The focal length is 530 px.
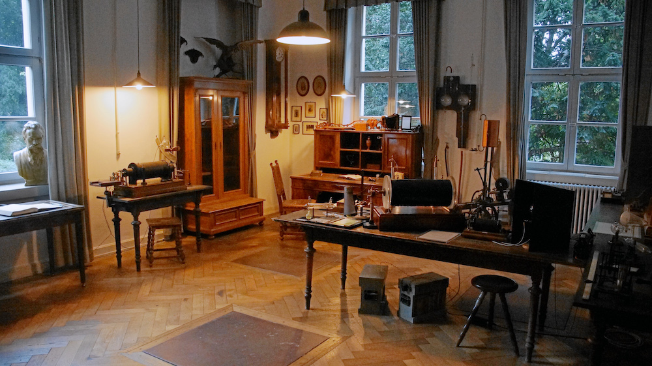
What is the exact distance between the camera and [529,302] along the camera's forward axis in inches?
187

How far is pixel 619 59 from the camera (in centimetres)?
629

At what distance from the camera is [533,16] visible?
666 centimetres

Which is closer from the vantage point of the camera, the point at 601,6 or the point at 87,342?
the point at 87,342

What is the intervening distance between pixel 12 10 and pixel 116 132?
1.58 meters

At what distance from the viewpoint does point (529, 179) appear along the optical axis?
6746 millimetres

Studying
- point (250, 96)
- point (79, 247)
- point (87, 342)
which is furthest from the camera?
point (250, 96)

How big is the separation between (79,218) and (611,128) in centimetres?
610

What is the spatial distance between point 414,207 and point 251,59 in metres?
4.26

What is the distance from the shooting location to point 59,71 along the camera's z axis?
5305mm

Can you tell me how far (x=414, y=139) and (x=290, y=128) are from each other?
94.8 inches

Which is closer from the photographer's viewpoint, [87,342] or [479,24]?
[87,342]

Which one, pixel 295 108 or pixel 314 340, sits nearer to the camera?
pixel 314 340

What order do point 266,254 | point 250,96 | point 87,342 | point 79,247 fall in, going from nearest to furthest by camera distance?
1. point 87,342
2. point 79,247
3. point 266,254
4. point 250,96

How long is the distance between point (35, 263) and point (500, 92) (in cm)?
572

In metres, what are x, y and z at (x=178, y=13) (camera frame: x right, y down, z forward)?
(-1.82, -2.10, 6.51)

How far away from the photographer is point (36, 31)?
17.4 feet

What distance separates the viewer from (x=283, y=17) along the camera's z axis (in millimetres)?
8195

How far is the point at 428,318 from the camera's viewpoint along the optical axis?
4.31 metres

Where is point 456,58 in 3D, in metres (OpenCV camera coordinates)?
(1.72, -1.65, 6.96)

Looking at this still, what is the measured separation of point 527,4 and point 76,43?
203 inches

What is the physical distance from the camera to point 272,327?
4.14 meters

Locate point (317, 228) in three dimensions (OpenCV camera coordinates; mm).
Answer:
(-74, 377, 4398)
